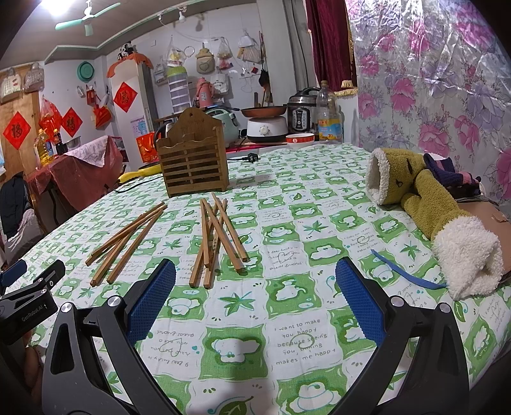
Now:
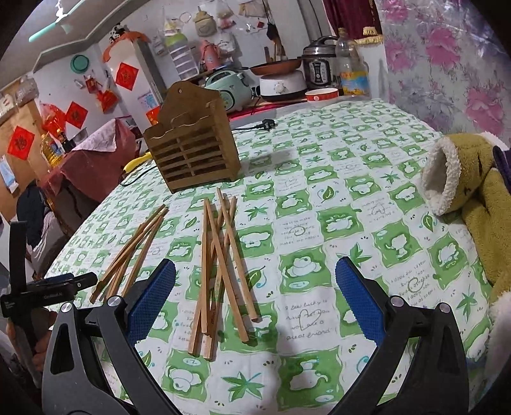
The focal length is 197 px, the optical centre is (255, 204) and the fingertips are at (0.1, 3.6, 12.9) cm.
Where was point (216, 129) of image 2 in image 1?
[217, 148]
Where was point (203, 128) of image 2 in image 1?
[207, 145]
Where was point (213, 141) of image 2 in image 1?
[213, 157]
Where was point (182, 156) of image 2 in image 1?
[185, 165]
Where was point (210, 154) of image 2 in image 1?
[208, 167]
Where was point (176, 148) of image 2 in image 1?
[182, 159]
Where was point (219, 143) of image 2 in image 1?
[218, 159]
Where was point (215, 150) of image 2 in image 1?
[213, 164]
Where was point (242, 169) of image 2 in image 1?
[231, 185]
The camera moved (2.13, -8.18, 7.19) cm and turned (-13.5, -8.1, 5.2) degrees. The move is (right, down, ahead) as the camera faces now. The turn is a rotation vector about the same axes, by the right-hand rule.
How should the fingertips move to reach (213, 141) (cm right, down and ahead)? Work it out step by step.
In image 1: (213, 157)
Lens distortion: small
Corrected for the turn = (213, 157) rotated by (13.5, 8.1, -5.2) degrees = (233, 109)
Parallax in y = 109 - 141 = -32 px
Pixels from centre = 109 - 204 = -95 px
Depth = (focal length × move down - pixels from centre × move ahead) / parallax = (197 × (-8.18) - (-95) × 7.19) / (-32) = (-1611.46 - (-683.05)) / (-32) = -928.41 / (-32) = 29.0 cm
Right of the camera ≈ -6.6 cm
Down from the camera ≈ -9.8 cm
Offset = (right, down, depth) - fingertips = (-6.6, -9.8, 29.0) - (0.1, 3.6, 12.9) = (-6.7, -13.4, 16.1) cm
Between the fingers? no
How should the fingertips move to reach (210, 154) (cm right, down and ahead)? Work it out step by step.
In image 1: (208, 167)
Lens distortion: small
Corrected for the turn = (208, 167) rotated by (13.5, 8.1, -5.2) degrees = (229, 121)
Parallax in y = 121 - 154 = -33 px
Pixels from centre = 121 - 204 = -83 px
Depth = (focal length × move down - pixels from centre × move ahead) / parallax = (197 × (-8.18) - (-83) × 7.19) / (-33) = (-1611.46 - (-596.77)) / (-33) = -1014.69 / (-33) = 30.7 cm
Right of the camera ≈ -7.4 cm
Down from the camera ≈ -8.0 cm
Offset = (right, down, depth) - fingertips = (-7.4, -8.0, 30.7) - (0.1, 3.6, 12.9) = (-7.5, -11.6, 17.8) cm
Between the fingers? no
